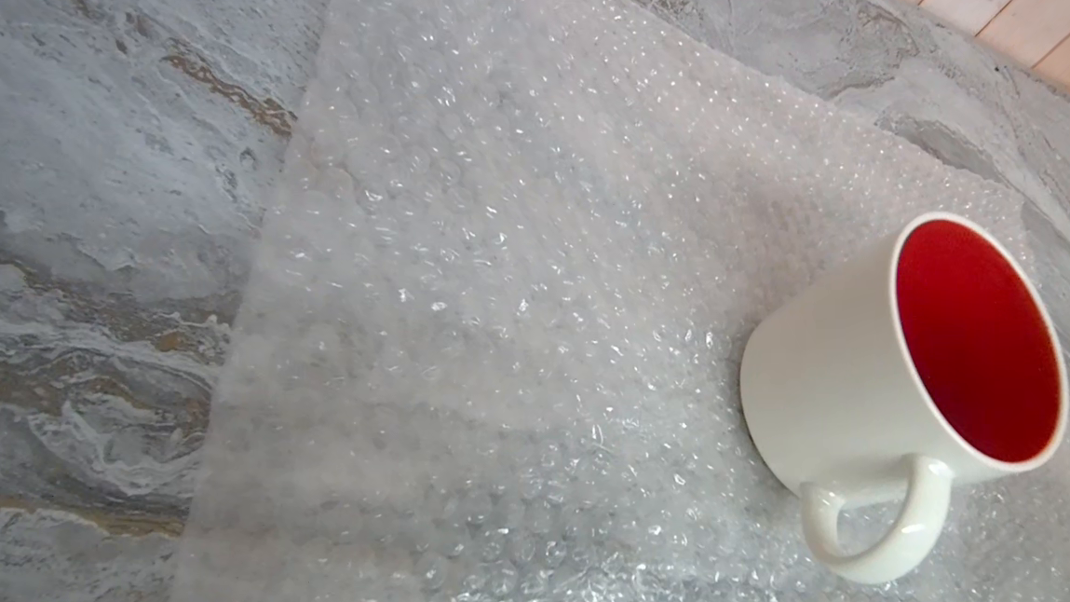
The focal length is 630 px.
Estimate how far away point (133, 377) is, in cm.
16.8
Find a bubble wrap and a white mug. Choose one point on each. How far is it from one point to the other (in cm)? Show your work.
Bubble wrap: pixel (491, 555), depth ~ 19.3 cm
White mug: pixel (907, 397), depth ~ 19.6 cm
Offset across the image ~ 13.8 cm
Depth offset = 19.6 - 19.3 = 0.3 cm
Straight-line distance = sqrt(offset across the image**2 + depth offset**2) = sqrt(13.8**2 + 0.3**2) = 13.8 cm
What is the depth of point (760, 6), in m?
0.344
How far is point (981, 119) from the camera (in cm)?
41.7
